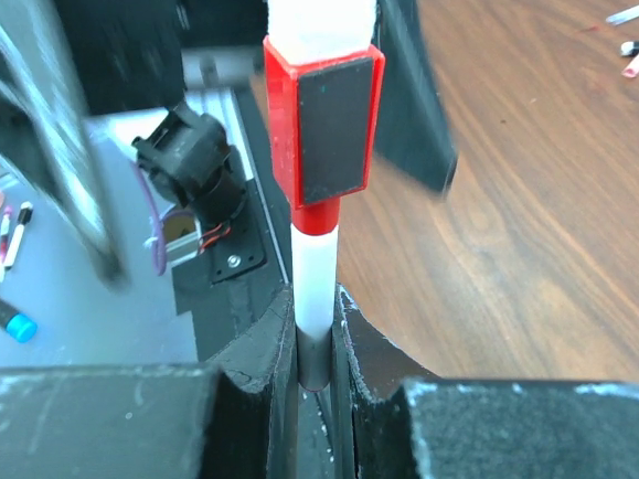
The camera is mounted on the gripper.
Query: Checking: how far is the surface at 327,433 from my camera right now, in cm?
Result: 37.7 cm.
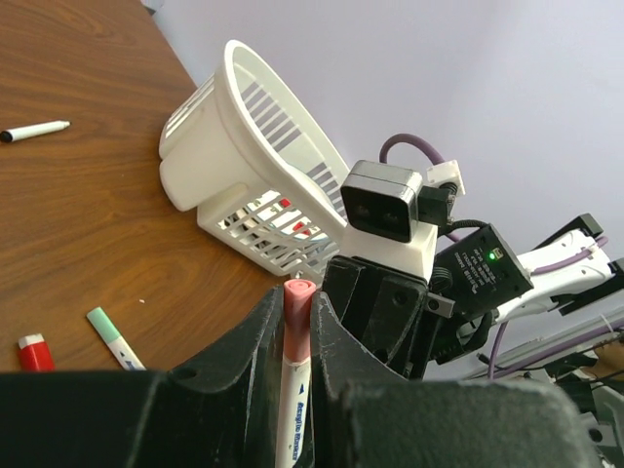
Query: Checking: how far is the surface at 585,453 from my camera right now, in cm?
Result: 3.0 cm.
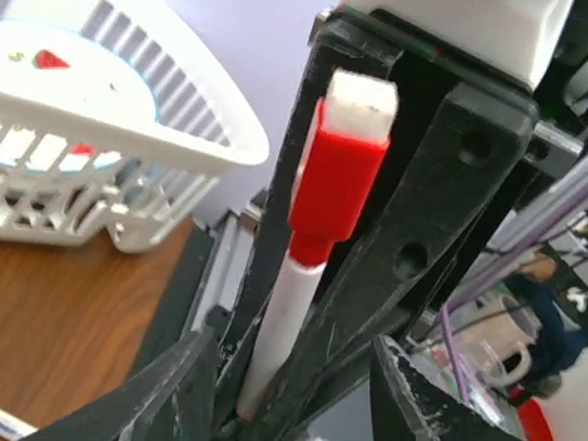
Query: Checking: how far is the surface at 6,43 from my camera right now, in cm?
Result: 57.4 cm.
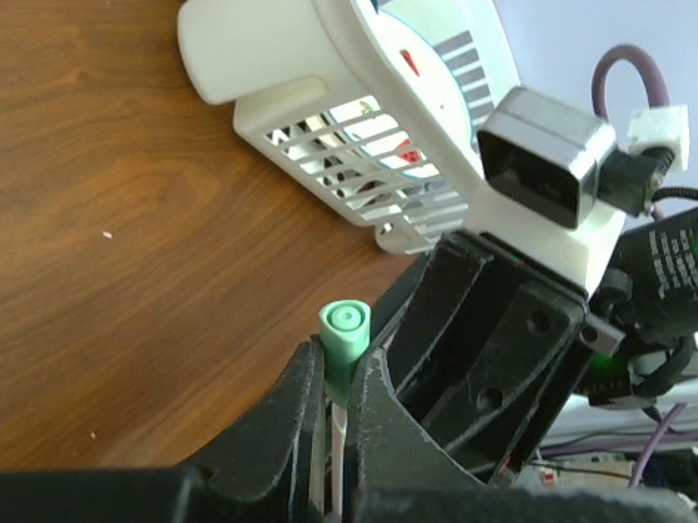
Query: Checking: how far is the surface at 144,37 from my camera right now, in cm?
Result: 40.1 cm.
